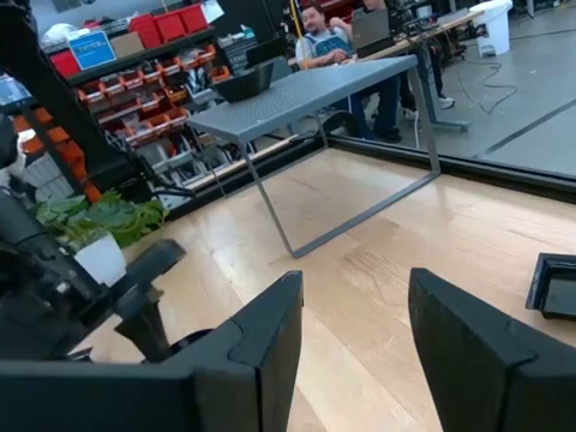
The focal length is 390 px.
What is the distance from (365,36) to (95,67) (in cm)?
152.9

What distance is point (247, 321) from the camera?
0.073 metres

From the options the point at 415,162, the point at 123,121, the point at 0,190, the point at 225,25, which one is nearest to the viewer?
the point at 0,190

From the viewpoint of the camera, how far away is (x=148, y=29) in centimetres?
194.8

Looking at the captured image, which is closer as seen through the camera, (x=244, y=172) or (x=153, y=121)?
(x=244, y=172)

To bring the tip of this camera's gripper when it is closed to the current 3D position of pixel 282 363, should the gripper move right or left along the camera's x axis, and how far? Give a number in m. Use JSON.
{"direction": "left", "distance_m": 0.019}

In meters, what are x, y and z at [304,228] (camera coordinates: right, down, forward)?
(0.022, 0.016, 0.496)

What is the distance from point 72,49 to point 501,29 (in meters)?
3.576

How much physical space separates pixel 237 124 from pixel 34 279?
9.52 inches

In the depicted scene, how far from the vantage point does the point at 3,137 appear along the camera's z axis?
28.2 cm

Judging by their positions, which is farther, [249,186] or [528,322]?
[249,186]

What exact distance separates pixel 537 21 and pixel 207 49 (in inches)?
170.39

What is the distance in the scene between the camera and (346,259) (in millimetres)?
402

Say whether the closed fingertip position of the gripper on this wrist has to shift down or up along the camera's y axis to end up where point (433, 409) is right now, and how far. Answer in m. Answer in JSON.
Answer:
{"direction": "down", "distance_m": 0.098}

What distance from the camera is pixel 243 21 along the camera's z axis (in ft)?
11.787

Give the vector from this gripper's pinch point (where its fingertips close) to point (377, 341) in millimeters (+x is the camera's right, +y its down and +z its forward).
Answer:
(50, 76, 183)

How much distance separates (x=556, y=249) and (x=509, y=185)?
120mm

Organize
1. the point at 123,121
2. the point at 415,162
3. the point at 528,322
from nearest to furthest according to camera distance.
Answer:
the point at 528,322
the point at 415,162
the point at 123,121

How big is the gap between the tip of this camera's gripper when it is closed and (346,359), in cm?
20.1

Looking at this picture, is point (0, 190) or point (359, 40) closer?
point (0, 190)

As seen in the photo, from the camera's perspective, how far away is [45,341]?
24.7cm

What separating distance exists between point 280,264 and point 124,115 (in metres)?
1.890

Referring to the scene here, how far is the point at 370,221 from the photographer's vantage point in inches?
17.87

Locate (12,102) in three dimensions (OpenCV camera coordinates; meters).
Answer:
(-1.486, -0.614, 2.197)

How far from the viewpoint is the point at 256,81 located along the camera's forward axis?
0.590 meters

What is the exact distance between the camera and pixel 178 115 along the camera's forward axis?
211.7cm

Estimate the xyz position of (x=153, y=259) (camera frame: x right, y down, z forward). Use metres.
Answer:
(-0.094, 0.031, 0.280)
